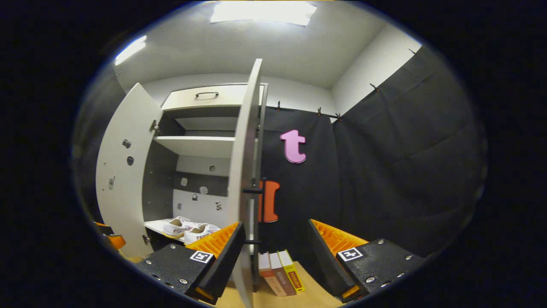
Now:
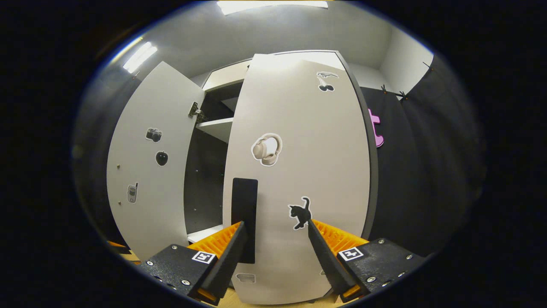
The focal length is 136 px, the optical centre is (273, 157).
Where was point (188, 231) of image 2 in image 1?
[144, 219]
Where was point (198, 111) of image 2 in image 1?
[156, 127]
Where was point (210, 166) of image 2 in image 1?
[160, 170]
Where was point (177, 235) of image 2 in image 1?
[137, 222]
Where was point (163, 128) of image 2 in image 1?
[133, 138]
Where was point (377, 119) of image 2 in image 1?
[302, 140]
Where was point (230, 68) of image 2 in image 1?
[184, 92]
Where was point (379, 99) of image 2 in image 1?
[311, 121]
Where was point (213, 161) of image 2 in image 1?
[163, 167]
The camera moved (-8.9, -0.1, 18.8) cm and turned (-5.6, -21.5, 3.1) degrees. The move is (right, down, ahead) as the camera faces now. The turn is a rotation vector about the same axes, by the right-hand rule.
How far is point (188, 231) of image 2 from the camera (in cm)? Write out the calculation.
Match in image 1: (144, 219)
Lens distortion: too large to triangulate
Depth ≈ 35.2 cm
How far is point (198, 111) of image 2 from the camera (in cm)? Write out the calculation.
Match in image 1: (156, 127)
Lens distortion: too large to triangulate
Depth ≈ 40.2 cm
